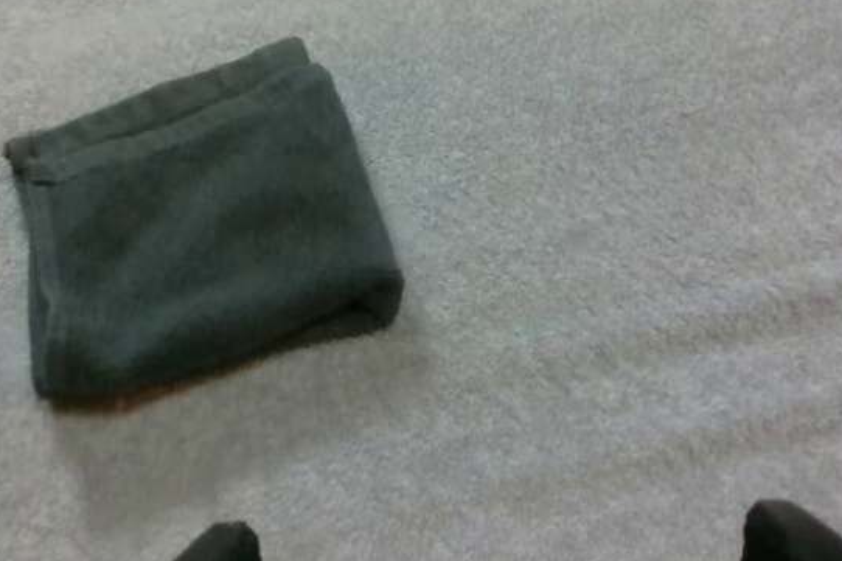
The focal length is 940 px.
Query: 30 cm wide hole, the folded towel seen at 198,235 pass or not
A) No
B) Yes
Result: B
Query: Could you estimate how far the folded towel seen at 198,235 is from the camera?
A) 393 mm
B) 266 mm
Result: A
